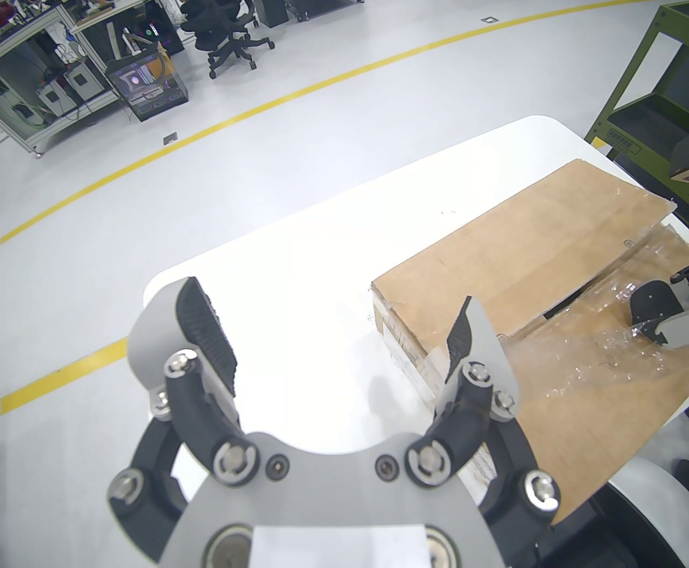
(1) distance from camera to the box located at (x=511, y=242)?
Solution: It's about 264 millimeters away.
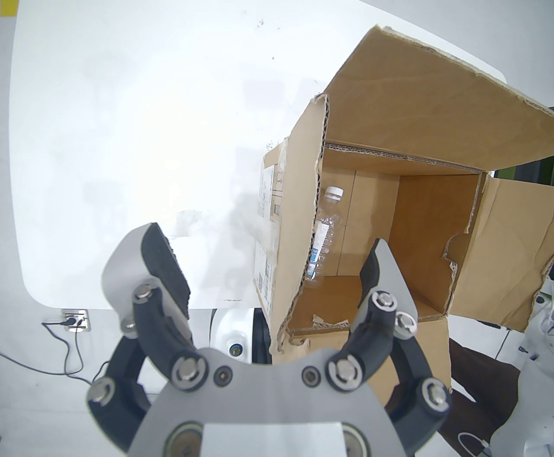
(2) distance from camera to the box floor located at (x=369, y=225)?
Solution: It's about 437 millimeters away.
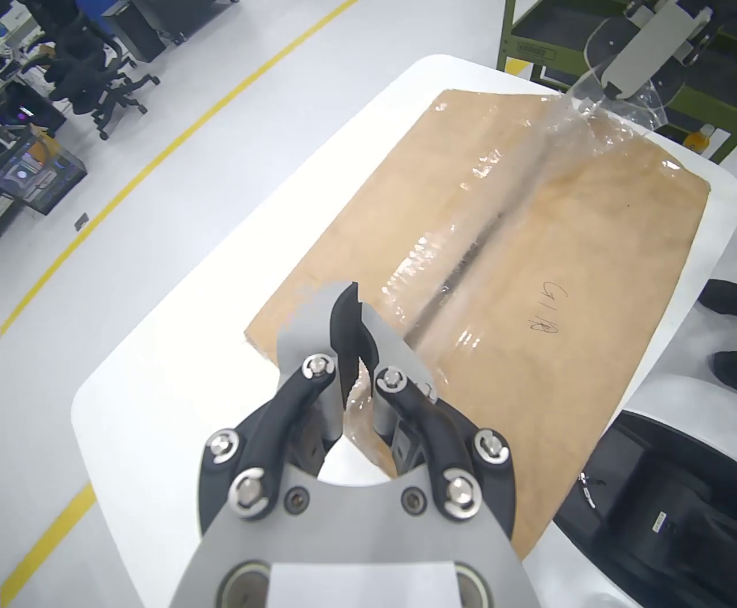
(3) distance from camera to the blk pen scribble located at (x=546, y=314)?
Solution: It's about 174 millimeters away.
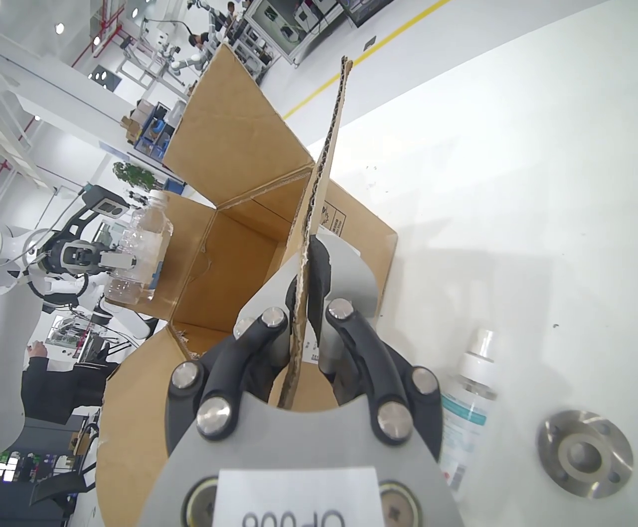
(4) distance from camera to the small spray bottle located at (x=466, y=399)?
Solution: It's about 177 millimeters away.
